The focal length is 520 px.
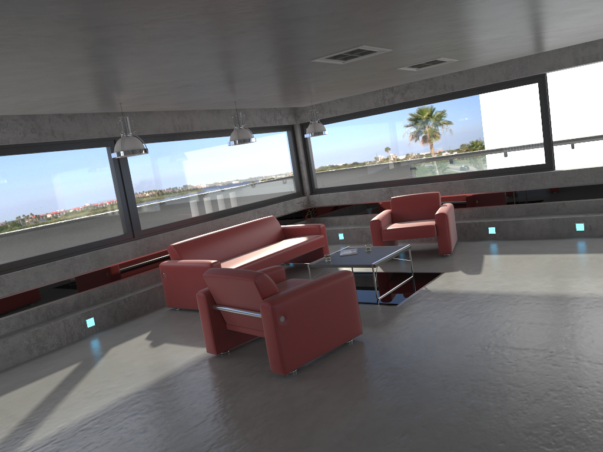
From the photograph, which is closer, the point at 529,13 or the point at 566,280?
the point at 529,13

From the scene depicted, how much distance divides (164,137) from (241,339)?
13.6ft

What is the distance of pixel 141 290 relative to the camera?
727 cm

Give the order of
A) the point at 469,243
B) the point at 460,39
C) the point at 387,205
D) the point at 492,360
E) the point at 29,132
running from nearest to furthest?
the point at 492,360 → the point at 460,39 → the point at 29,132 → the point at 469,243 → the point at 387,205

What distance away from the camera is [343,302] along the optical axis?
15.6 feet

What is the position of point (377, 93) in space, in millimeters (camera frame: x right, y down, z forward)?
(1379, -2409, 9517)

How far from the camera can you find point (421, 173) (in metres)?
9.52

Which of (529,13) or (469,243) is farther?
(469,243)

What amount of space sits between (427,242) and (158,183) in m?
4.58

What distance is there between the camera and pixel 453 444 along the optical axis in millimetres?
3042

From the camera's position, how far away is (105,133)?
720 cm

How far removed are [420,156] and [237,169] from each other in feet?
10.9

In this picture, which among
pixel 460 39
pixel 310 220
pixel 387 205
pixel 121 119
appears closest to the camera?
pixel 460 39

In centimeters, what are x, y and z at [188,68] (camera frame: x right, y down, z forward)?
(-94, -130, 432)

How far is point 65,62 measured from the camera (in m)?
3.50

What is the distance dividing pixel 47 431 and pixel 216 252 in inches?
149

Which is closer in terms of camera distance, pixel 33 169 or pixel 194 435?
pixel 194 435

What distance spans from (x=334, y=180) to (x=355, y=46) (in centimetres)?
617

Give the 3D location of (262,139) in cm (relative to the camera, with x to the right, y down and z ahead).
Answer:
(-75, -166, 1005)

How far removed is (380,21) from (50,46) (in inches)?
85.8

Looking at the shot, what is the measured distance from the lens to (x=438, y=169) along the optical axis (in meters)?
9.31

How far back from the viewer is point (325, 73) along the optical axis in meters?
5.75

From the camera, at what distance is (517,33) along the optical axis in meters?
5.14
